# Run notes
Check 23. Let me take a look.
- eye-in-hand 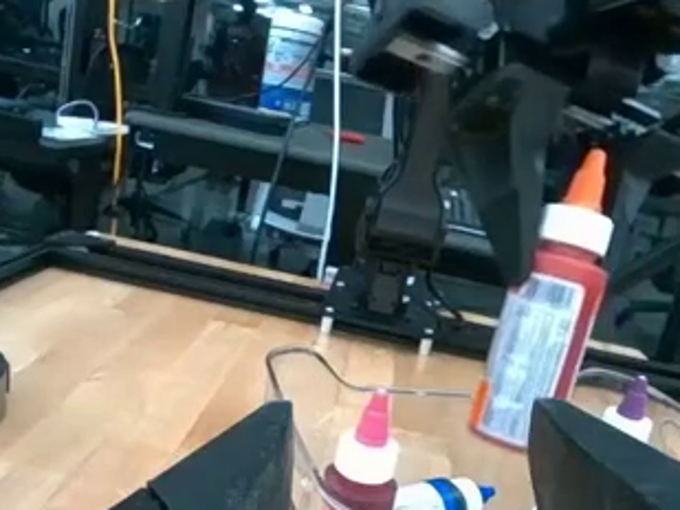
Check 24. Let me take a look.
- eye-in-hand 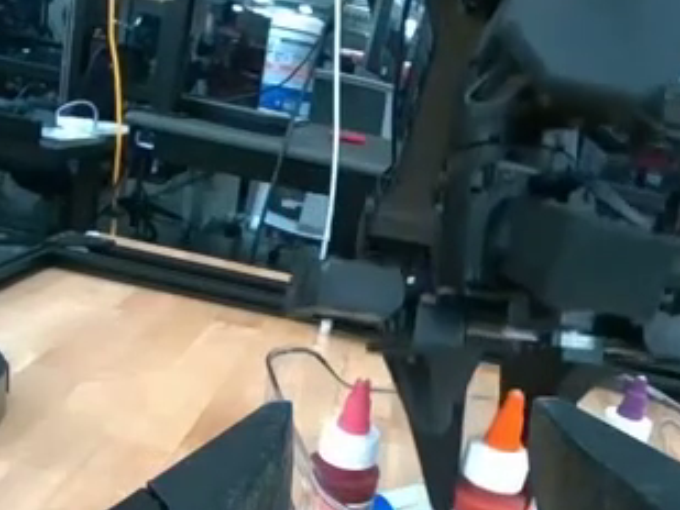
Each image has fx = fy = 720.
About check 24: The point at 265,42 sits 1518 mm from the camera.
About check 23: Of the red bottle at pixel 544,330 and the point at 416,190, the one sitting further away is the point at 416,190.
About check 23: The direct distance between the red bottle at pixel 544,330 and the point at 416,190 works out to 449 mm.
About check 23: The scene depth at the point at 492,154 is 282 mm.
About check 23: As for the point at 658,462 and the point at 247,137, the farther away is the point at 247,137.
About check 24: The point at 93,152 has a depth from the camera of 2262 mm.
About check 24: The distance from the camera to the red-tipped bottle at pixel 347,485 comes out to 301 mm.
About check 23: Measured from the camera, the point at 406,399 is 615 mm away.
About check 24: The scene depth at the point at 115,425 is 481 mm.
